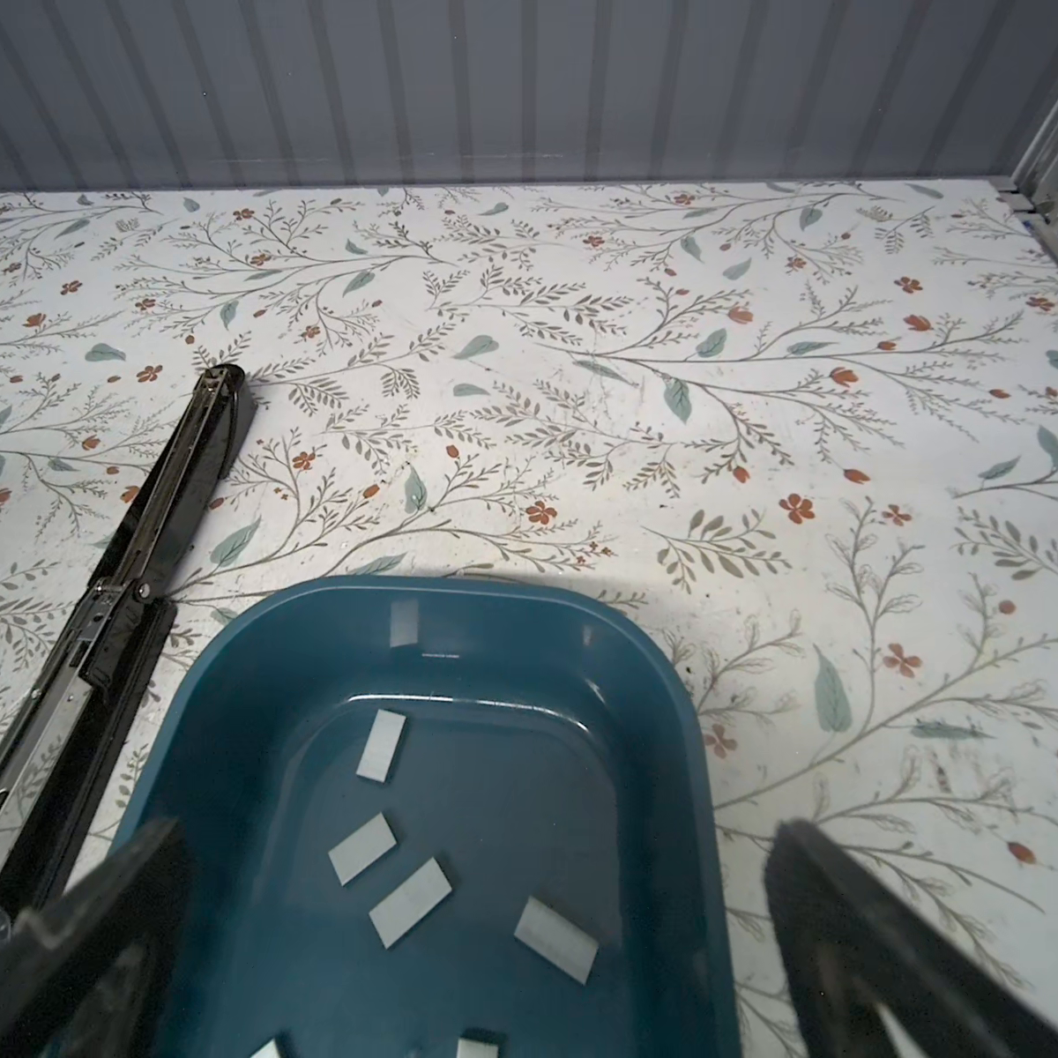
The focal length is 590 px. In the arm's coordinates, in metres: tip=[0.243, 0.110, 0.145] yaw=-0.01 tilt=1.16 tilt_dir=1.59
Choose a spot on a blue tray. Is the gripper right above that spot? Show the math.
Blue tray: at (549, 787)
Where the gripper would land: (501, 952)
Offset right in the picture ≈ 0.021 m
Offset up in the picture ≈ 0.048 m
Picture right, in the arm's axes = (cos(yaw), sin(yaw)) = (cos(-0.01), sin(-0.01)) = (1.000, -0.010)
Picture up, in the arm's axes = (-sin(yaw), cos(yaw)) = (0.010, 1.000)
Move = offset right × picture right + offset up × picture up = 0.021 × (1.000, -0.010) + 0.048 × (0.010, 1.000) = (0.021, 0.048) m
New position = tip + move = (0.243, 0.110) + (0.021, 0.048) = (0.264, 0.158) m
Distance to move = √(0.021² + 0.048²) = 0.052 m
Lined up (within 0.02 m)? 0.052 ≥ 0.02, so no
